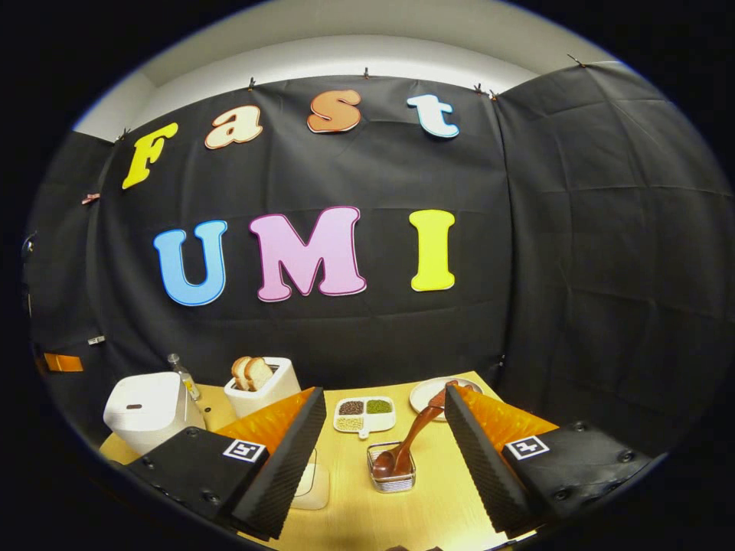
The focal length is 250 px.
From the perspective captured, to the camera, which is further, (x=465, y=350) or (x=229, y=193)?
(x=465, y=350)

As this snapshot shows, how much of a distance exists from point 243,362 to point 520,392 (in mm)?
1024

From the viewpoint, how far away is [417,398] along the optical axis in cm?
58.8

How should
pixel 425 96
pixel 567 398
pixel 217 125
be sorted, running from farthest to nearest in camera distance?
pixel 425 96 → pixel 217 125 → pixel 567 398

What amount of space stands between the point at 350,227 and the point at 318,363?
1.733 ft

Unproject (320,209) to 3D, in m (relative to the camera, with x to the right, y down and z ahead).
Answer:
(-0.155, -0.244, 0.766)

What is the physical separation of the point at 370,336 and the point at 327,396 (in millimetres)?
270

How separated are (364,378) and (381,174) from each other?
0.817m

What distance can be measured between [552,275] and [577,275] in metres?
0.109

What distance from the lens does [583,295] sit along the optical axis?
1.901 feet

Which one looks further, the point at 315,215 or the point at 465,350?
the point at 465,350

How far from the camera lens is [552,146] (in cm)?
62.9

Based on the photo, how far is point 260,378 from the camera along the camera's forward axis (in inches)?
19.93

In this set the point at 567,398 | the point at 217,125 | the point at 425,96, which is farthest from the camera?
the point at 425,96

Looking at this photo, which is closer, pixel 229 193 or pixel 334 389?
pixel 229 193

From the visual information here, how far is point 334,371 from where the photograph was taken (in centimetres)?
79.6

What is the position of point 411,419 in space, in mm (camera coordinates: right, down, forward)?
(104, 408, 509)

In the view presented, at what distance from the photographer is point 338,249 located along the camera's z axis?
781 mm

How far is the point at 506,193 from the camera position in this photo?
0.862 metres

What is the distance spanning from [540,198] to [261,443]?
1.059 metres

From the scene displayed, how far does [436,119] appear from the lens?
2.713 feet

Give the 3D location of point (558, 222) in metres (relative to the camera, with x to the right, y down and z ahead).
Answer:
(0.684, -0.226, 0.672)

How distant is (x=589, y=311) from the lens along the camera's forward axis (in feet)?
1.812
